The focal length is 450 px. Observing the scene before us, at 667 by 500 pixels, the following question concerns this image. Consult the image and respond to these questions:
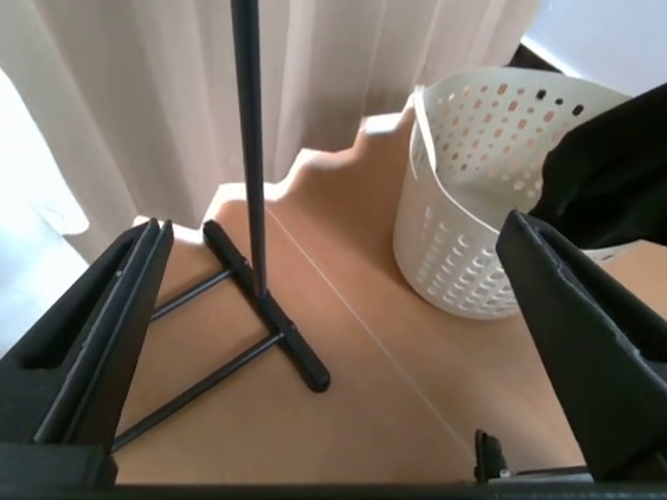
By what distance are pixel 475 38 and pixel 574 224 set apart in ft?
2.299

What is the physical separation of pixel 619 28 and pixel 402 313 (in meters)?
0.820

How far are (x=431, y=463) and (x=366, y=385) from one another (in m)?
0.165

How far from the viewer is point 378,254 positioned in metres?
0.975

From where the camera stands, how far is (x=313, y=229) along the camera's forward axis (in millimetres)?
992

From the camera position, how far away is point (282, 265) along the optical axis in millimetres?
938

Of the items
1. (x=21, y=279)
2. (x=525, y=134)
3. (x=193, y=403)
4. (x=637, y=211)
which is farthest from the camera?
(x=525, y=134)

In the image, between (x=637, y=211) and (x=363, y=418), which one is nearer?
(x=637, y=211)

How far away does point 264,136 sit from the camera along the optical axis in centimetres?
87.2

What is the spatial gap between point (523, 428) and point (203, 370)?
0.579 m

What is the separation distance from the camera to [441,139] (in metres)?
0.908

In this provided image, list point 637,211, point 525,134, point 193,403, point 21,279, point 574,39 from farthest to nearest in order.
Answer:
point 574,39 → point 525,134 → point 193,403 → point 637,211 → point 21,279

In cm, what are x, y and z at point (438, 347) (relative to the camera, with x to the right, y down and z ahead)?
(19.9, 18.7, 88.2)

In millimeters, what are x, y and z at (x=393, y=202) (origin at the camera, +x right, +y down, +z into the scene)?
(137, -110, 1055)

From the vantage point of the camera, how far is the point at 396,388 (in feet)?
2.736

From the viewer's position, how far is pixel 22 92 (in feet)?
1.662

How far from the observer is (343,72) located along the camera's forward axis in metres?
0.875

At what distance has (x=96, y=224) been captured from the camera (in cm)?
73.7

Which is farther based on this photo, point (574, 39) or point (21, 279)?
point (574, 39)

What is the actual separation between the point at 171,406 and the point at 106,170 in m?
0.420

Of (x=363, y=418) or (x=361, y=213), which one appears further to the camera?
(x=361, y=213)

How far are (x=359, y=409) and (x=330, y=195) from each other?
476 mm

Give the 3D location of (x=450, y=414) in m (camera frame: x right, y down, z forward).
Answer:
(0.208, 0.293, 0.822)
